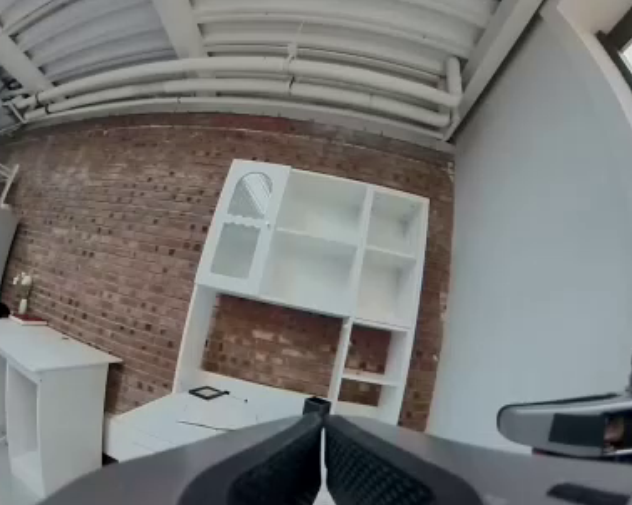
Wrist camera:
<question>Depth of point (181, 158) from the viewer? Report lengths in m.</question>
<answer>1.65m</answer>
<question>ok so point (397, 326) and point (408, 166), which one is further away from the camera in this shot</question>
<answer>point (408, 166)</answer>
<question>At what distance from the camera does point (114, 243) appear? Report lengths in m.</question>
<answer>1.46m</answer>
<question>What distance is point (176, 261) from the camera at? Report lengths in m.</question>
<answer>1.42m</answer>
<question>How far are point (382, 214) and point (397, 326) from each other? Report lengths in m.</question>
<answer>0.65m</answer>
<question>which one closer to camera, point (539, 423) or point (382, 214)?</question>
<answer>point (539, 423)</answer>
